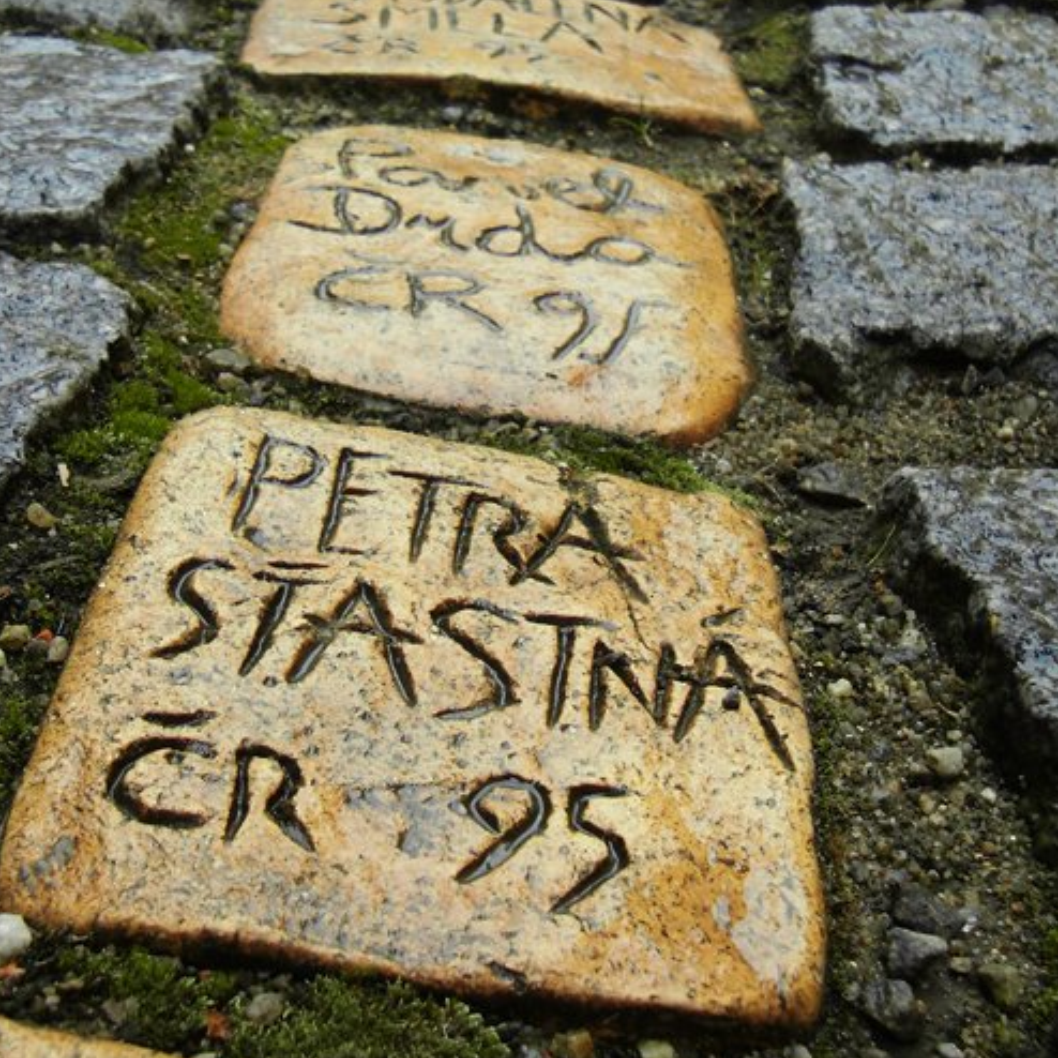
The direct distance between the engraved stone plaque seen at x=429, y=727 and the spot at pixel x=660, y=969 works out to 4.6 cm.
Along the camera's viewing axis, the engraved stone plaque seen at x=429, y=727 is 23.6 cm out.
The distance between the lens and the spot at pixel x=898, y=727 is 25.6 cm.
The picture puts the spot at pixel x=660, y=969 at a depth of 21.4 cm.
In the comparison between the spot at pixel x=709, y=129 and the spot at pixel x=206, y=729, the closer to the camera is the spot at pixel x=206, y=729.
